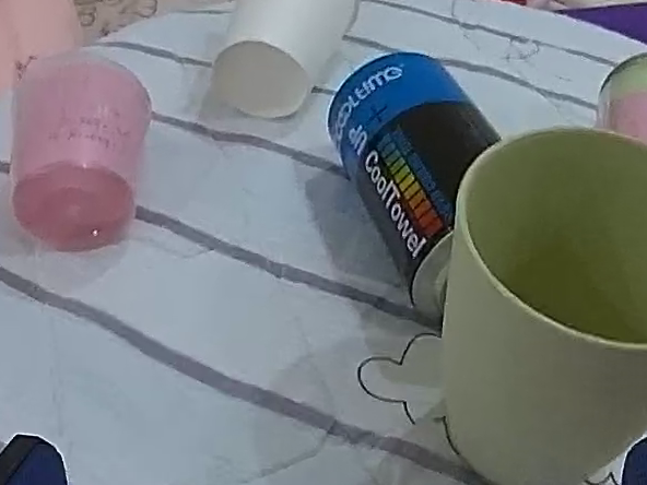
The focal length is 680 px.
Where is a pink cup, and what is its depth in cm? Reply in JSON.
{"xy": [83, 111], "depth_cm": 26.4}
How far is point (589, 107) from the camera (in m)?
0.375
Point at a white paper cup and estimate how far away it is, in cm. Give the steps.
Pixel: (296, 3)
Endpoints: (234, 11), (335, 52)
Size in pixels = √((335 - 234)² + (52 - 11)²) = 109 px
Real size ≈ 5.8 cm
Depth = focal length · real size / size in pixels = 680 · 5.8 / 109 = 36.2 cm
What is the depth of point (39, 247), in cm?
28.1
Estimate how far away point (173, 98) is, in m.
0.365
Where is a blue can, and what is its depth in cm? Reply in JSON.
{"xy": [406, 131], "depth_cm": 25.9}
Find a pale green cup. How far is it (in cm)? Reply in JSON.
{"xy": [600, 270], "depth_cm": 20.4}
